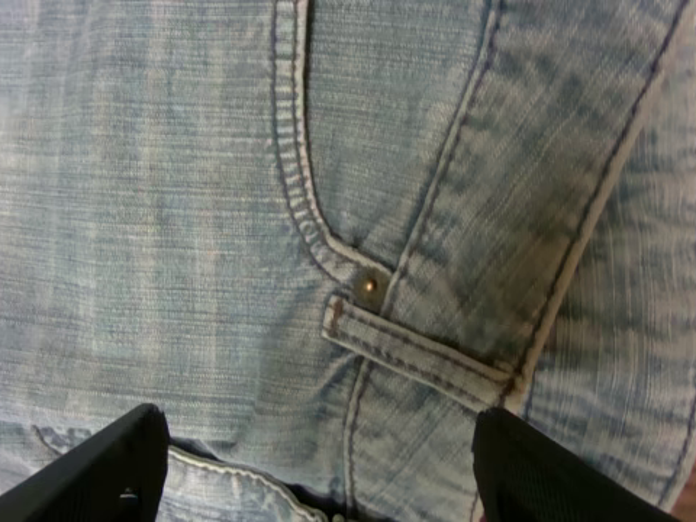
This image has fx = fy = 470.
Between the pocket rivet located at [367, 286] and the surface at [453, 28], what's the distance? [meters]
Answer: approx. 0.066m
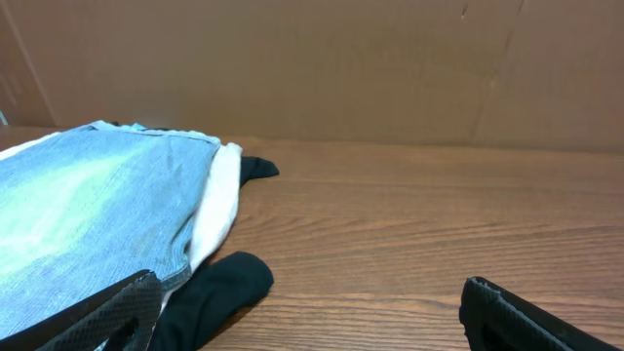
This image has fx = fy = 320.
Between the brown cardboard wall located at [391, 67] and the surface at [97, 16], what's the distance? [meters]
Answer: approx. 0.486m
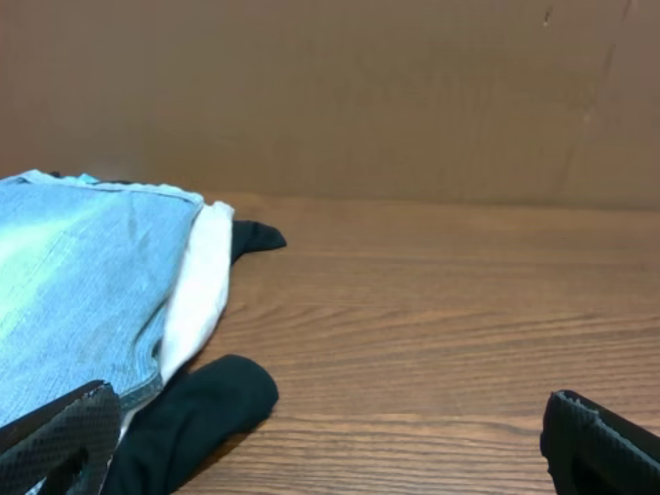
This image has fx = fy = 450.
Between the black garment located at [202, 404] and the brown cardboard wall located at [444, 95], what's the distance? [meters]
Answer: approx. 0.463m
